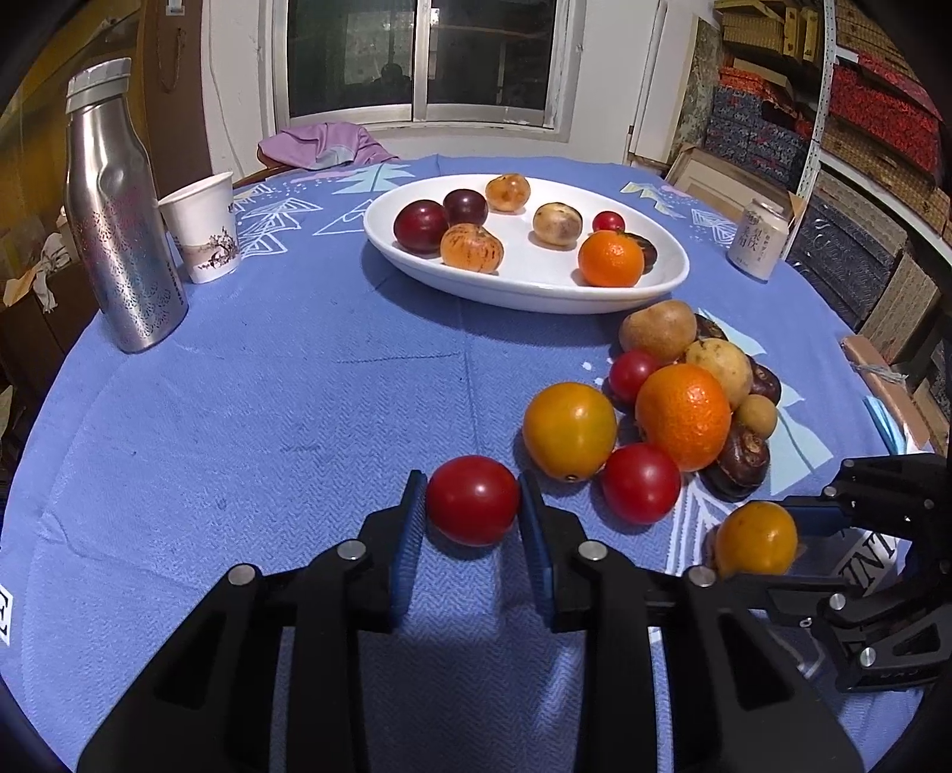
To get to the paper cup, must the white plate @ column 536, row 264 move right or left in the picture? left
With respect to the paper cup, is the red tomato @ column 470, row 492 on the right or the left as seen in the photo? right
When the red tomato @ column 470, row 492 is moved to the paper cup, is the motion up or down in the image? up
